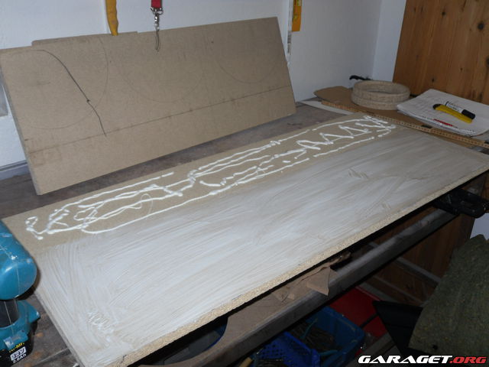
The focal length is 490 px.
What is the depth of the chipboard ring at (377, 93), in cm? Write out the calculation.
Opposite edges: (351, 92), (409, 97)
Physical size parallel to the image plane ~ 22.1 cm
Size in the image = sqrt((409 - 351)**2 + (97 - 92)**2) = 58 px
Distance from the camera = focal length * physical size / size in the image = 490 * 22.1 / 58 = 186.7 cm
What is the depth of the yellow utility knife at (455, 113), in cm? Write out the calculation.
Opposite edges: (434, 105), (472, 121)
Physical size parallel to the image plane ~ 14.1 cm
Size in the image = sqrt((472 - 434)**2 + (121 - 105)**2) = 41 px
Distance from the camera = focal length * physical size / size in the image = 490 * 14.1 / 41 = 168.5 cm
